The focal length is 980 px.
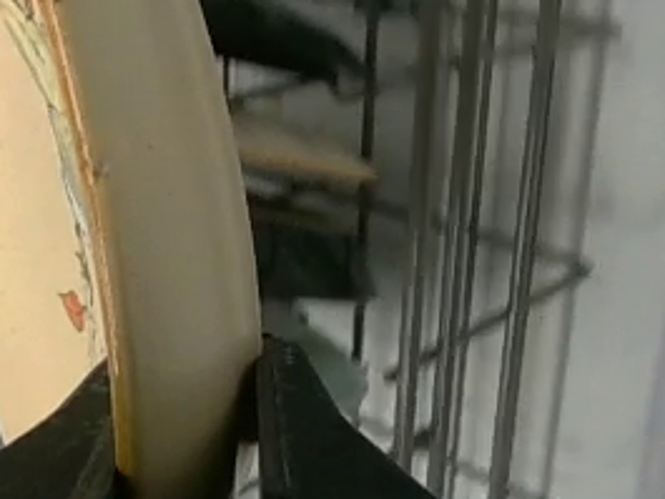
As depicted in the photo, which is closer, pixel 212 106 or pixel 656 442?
pixel 212 106

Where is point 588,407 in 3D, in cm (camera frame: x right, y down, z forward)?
(10.5, 6.5, 41.7)

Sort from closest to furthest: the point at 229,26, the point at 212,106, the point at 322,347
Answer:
1. the point at 212,106
2. the point at 229,26
3. the point at 322,347

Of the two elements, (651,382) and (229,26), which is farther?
(651,382)

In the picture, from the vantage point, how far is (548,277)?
0.414 meters

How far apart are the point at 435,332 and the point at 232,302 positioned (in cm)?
34.3

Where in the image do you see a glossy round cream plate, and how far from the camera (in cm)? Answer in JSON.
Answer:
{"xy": [114, 136], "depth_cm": 10.6}

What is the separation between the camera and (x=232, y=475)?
12.7 cm

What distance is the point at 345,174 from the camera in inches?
13.57

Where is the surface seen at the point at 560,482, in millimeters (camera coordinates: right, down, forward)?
(98, 101, 434)

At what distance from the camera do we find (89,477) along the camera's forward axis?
0.089m

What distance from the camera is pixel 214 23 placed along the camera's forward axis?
322mm

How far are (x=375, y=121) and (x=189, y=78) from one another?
0.315 m

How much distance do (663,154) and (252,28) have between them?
0.158m

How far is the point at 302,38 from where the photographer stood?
337 millimetres

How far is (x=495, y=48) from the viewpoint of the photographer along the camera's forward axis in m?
0.400

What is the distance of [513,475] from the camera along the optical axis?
45.0 cm

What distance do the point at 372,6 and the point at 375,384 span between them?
0.190 m
